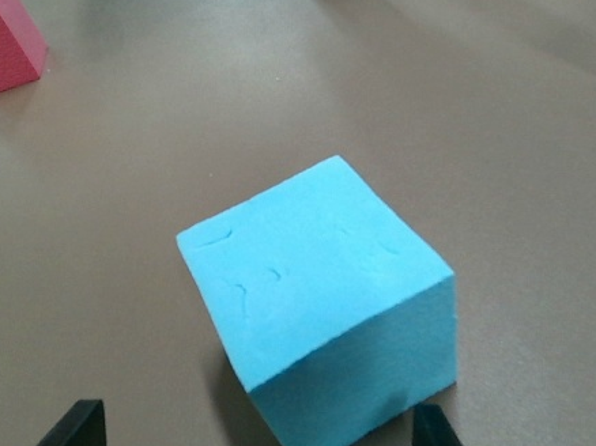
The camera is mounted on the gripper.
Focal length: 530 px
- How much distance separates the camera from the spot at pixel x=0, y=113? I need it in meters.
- around 0.388 meters
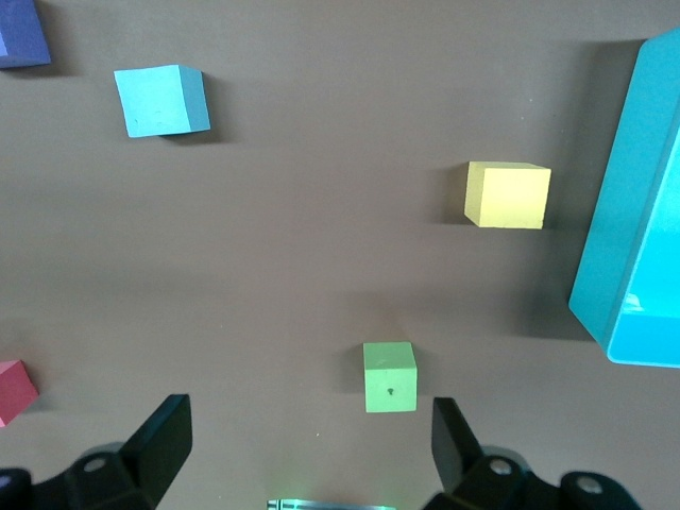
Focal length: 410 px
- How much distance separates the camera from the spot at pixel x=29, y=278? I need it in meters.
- around 0.506 meters
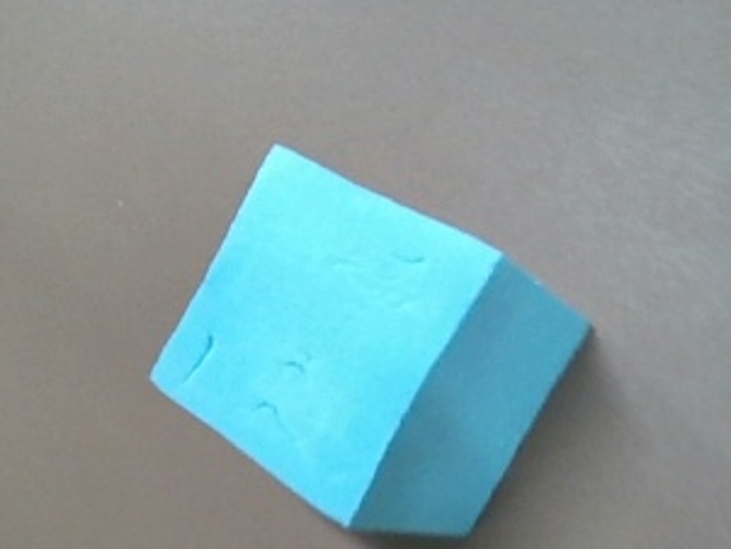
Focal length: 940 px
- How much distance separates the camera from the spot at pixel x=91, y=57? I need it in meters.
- around 0.341 meters
